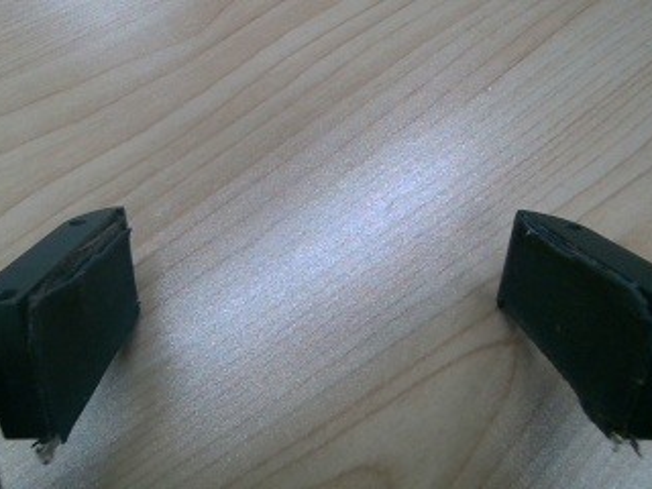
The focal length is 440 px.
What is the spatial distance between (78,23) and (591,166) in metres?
0.157

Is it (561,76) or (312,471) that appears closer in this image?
(312,471)

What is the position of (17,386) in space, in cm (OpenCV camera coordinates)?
(-4.4, 2.0, 5.9)

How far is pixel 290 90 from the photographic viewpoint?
0.127 metres

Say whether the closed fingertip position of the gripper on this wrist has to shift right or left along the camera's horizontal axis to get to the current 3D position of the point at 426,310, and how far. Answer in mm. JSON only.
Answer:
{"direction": "right", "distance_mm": 23}

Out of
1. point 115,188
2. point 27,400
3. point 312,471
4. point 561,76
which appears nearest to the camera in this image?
point 27,400

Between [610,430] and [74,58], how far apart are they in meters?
0.156

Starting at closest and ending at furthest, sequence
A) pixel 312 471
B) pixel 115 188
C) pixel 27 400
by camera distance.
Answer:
1. pixel 27 400
2. pixel 312 471
3. pixel 115 188

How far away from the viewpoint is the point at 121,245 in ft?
0.267

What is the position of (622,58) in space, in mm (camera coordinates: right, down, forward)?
(92, -58, 145)

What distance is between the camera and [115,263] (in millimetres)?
80

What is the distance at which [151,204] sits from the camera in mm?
109

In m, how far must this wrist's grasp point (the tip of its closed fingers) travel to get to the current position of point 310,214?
0.011

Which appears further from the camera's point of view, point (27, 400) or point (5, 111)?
point (5, 111)

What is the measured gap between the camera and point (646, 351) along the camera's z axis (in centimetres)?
6.7

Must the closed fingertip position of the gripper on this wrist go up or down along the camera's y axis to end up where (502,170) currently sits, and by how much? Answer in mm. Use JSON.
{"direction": "up", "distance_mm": 22}

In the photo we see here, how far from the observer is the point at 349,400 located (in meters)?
0.096

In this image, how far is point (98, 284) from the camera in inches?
2.92

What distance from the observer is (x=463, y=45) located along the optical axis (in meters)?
0.141

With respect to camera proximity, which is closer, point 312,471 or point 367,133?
point 312,471

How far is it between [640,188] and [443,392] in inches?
3.16

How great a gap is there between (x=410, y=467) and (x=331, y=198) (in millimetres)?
64

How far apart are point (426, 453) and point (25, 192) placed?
0.373 feet

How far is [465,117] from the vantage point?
0.425 ft

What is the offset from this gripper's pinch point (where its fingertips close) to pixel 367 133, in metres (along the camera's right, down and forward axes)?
(0.011, -0.033, 0.012)

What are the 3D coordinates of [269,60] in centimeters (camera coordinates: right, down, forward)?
(-1.7, -5.5, 13.1)

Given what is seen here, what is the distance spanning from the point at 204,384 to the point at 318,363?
0.083 feet
